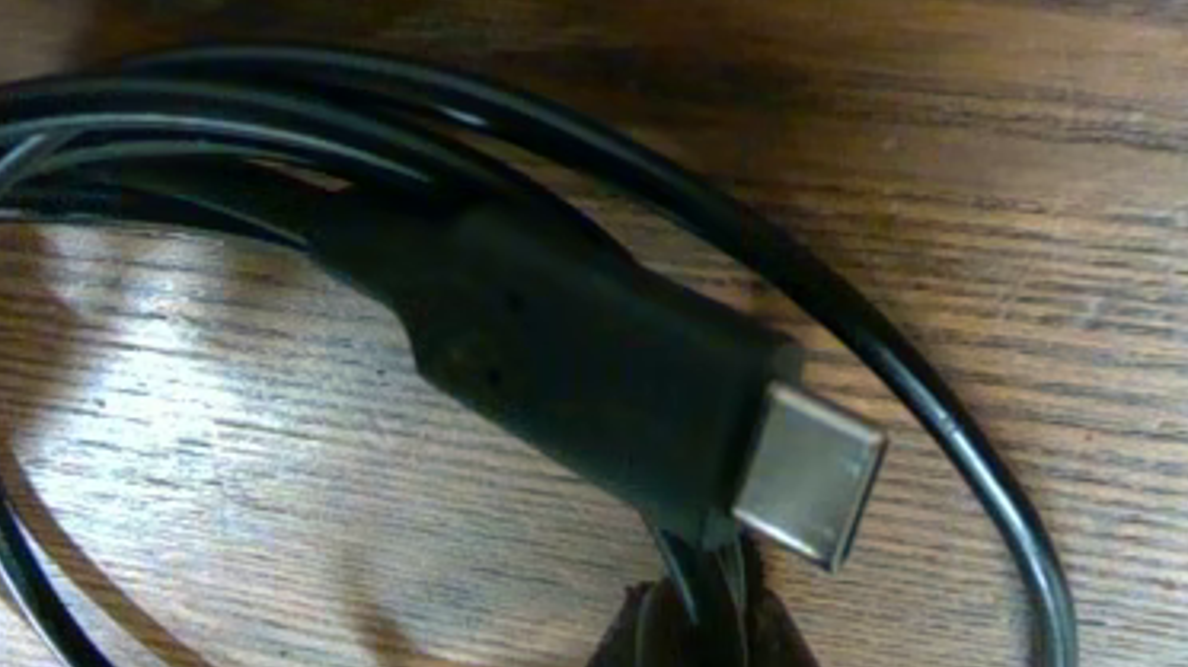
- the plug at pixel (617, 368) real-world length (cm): 5
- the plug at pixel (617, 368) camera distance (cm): 7
